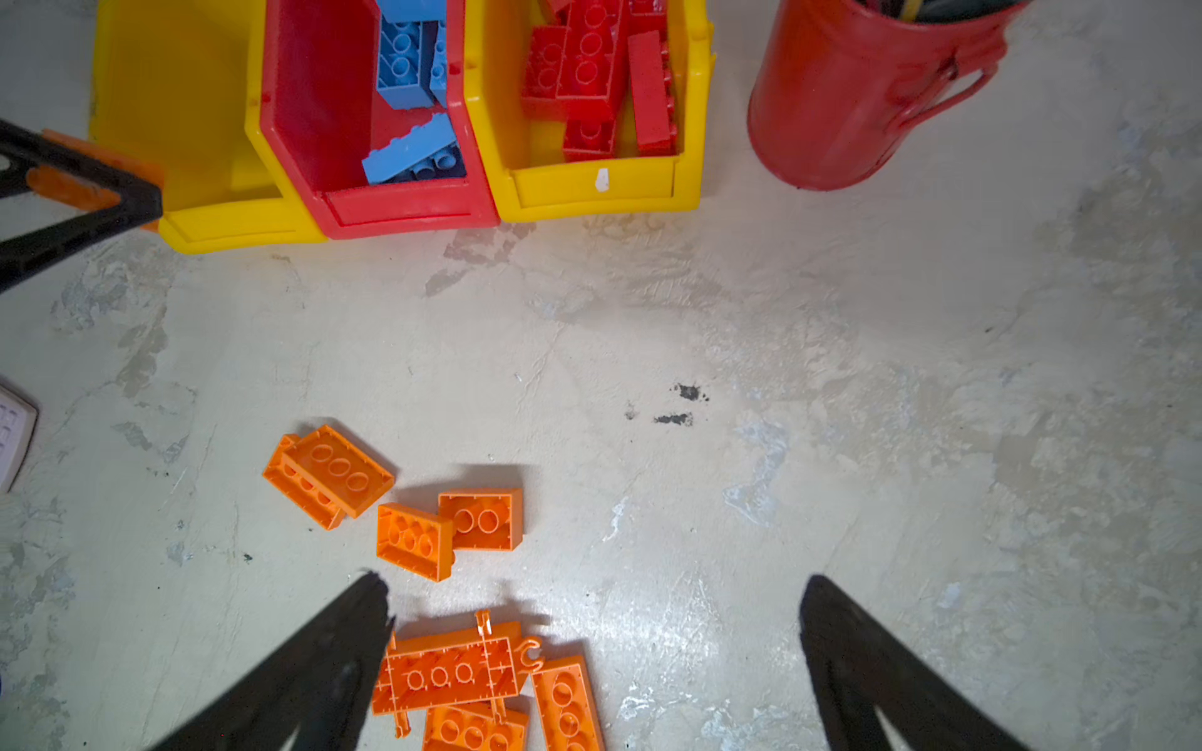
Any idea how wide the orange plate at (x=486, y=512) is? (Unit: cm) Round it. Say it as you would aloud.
four centimetres
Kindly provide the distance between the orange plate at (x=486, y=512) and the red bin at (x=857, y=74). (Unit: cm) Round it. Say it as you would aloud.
twenty-eight centimetres
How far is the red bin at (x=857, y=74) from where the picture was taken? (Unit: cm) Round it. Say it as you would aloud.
eighteen centimetres
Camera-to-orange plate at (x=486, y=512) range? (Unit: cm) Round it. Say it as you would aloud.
twenty-six centimetres
